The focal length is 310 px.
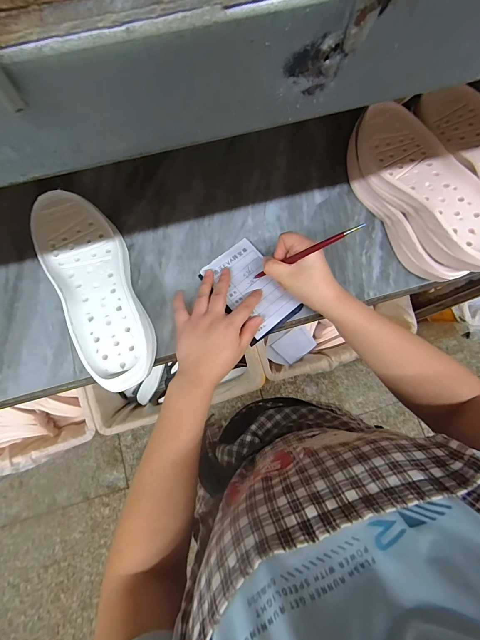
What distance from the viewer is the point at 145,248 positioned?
0.446m

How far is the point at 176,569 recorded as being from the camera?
0.285 m

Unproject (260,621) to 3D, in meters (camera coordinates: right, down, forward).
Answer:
(0.011, 0.164, 0.168)

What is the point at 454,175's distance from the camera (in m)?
0.400

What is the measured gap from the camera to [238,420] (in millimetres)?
594

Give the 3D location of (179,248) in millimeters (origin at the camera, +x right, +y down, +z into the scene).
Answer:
(-89, -104, 450)

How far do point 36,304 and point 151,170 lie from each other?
0.845 ft

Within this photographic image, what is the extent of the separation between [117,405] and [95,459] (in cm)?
53.7

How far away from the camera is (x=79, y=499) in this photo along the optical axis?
1221 millimetres

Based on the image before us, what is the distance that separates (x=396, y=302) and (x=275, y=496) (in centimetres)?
80.8

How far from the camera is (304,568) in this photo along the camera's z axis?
19.0cm

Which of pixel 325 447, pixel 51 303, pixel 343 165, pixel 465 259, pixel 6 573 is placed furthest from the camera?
pixel 6 573

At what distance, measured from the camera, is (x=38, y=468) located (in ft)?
4.107

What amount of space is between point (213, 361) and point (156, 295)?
0.434ft

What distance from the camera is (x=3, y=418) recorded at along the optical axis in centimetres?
84.9

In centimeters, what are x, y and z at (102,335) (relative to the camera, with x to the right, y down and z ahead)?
(-17.3, 1.9, 38.9)

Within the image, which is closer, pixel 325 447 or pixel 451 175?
pixel 325 447

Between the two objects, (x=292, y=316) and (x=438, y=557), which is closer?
(x=438, y=557)

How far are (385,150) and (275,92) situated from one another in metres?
0.448

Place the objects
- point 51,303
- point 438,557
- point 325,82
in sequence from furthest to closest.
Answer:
point 51,303
point 438,557
point 325,82

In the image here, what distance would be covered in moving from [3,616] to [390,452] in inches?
65.66

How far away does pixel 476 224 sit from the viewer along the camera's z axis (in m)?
0.383

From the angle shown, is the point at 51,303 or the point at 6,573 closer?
the point at 51,303
